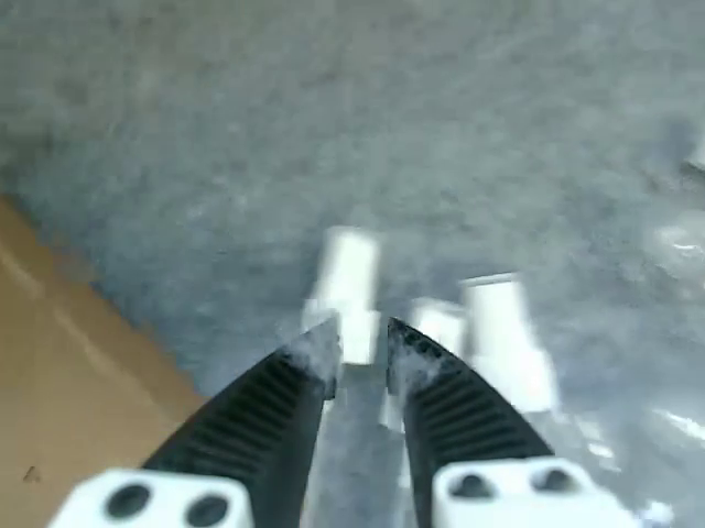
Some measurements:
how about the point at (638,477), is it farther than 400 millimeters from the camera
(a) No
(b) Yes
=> a
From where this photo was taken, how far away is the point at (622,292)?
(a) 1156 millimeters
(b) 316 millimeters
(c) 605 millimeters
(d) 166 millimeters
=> d
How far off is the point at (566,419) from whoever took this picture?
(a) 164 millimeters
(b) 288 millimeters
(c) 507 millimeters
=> a
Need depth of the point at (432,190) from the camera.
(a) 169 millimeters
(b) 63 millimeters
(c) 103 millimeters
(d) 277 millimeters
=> a
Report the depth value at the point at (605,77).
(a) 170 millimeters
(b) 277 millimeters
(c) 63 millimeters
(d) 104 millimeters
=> a
